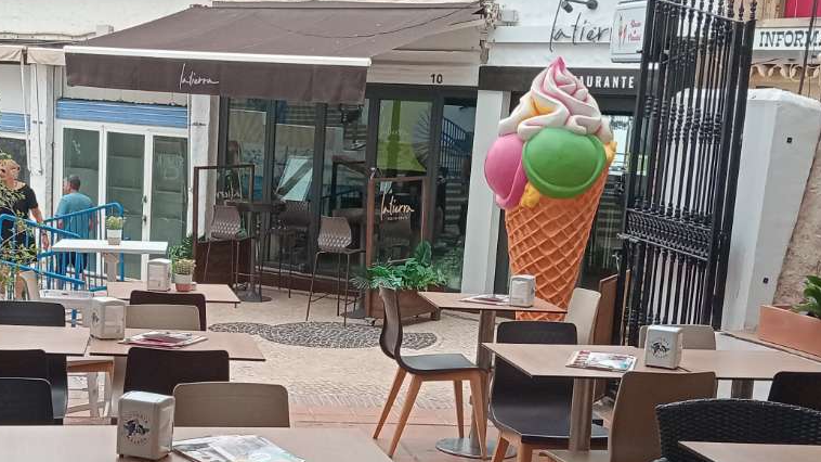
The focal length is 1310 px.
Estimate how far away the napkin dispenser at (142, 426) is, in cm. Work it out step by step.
Opposite edges: (145, 391), (145, 460)
Real size ≈ 16.1 cm
Apparent size = 460 - 391 = 69 px
Distance from the camera = focal length * real size / apparent size = 1310 * 16.1 / 69 = 305.7 cm
